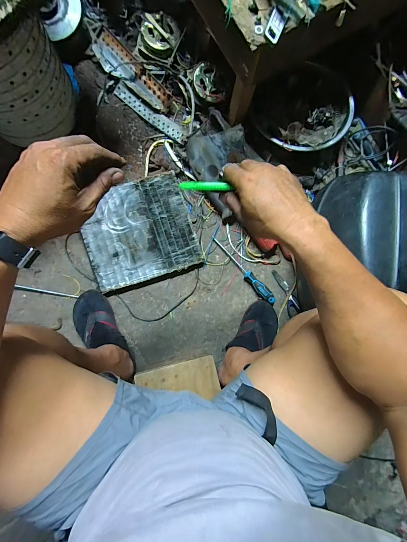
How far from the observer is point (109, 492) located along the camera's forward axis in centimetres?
32.0

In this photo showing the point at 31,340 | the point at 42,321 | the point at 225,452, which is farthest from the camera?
the point at 42,321

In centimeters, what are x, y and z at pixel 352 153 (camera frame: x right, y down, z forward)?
(46.7, -37.0, 82.1)

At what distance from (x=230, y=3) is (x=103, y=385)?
28.65 inches

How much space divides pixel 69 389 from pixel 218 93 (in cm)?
79.5

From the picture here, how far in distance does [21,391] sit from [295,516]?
322 millimetres

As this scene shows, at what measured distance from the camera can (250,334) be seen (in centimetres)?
70.3

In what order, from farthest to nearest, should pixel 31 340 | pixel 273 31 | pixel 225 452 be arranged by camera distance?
pixel 273 31 → pixel 31 340 → pixel 225 452

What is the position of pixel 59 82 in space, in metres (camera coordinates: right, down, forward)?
(-0.344, -0.453, 0.625)

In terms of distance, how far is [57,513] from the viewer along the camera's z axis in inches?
13.38

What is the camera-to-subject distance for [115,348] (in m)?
0.640

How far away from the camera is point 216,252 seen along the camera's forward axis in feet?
2.564

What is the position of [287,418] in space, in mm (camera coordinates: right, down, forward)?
(127, 223, 395)

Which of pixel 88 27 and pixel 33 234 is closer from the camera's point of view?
pixel 33 234

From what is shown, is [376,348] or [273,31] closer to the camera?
[376,348]

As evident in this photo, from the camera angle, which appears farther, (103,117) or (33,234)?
(103,117)

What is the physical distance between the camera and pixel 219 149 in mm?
754

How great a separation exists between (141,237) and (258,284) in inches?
14.01

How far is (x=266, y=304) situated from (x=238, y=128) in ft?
1.602

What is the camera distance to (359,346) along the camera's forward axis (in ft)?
0.941

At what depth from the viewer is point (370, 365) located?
28.4 cm

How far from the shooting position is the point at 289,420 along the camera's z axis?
393 mm

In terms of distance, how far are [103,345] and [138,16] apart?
3.100ft
